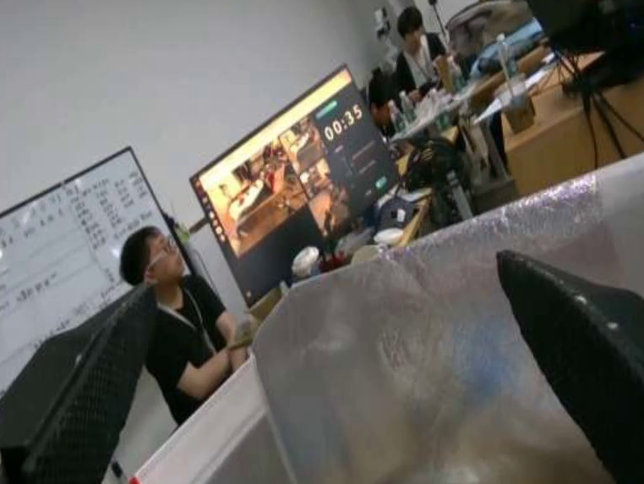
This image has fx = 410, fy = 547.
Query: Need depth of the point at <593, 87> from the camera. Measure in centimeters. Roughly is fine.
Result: 125 cm.
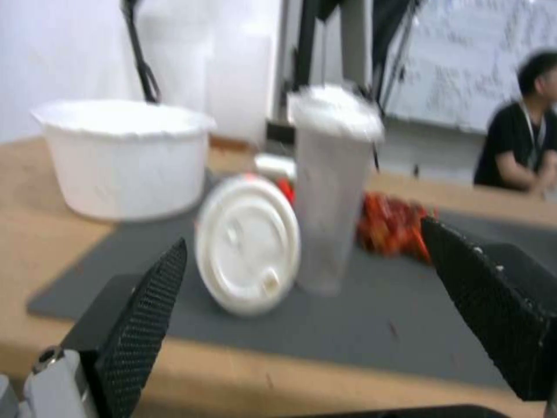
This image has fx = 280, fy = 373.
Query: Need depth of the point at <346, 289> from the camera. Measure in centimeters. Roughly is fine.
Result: 31 cm.
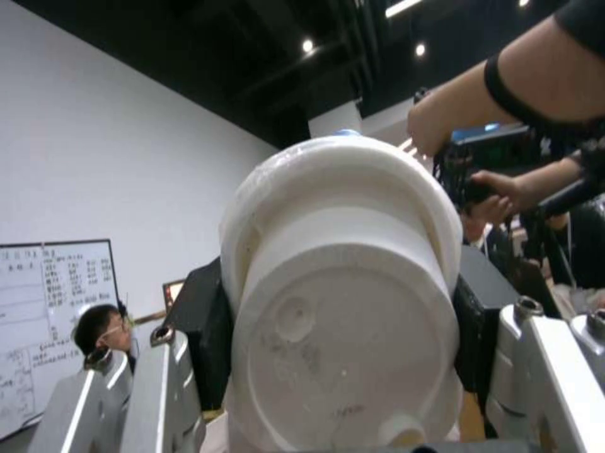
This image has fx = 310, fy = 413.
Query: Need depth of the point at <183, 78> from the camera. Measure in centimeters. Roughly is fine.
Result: 387 cm.
